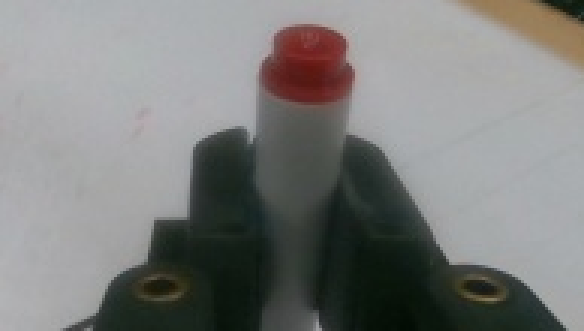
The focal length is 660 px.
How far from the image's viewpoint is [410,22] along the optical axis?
0.385 m

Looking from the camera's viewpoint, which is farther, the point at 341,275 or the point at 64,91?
the point at 64,91

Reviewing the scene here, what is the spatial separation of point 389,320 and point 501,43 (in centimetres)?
33.4

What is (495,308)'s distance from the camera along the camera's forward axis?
0.069m

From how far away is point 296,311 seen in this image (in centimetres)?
9.4

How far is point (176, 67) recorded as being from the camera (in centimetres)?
31.1

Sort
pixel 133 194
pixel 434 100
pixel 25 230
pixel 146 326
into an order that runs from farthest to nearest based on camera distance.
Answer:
pixel 434 100
pixel 133 194
pixel 25 230
pixel 146 326

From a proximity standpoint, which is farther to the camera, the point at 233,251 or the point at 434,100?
the point at 434,100

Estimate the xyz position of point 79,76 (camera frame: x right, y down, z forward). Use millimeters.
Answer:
(-98, -41, 293)

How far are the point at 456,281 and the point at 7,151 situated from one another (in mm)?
216

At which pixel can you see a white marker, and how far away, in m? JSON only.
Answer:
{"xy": [299, 160], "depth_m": 0.084}

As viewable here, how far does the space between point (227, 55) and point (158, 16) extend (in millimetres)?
51

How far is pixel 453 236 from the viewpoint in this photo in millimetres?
253

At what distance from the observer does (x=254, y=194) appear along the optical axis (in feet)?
0.293

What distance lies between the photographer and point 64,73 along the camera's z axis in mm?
293

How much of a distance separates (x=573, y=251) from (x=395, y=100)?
0.105 meters

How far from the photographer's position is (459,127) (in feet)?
1.018

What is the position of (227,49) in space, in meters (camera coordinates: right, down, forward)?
(-0.033, -0.059, 0.331)
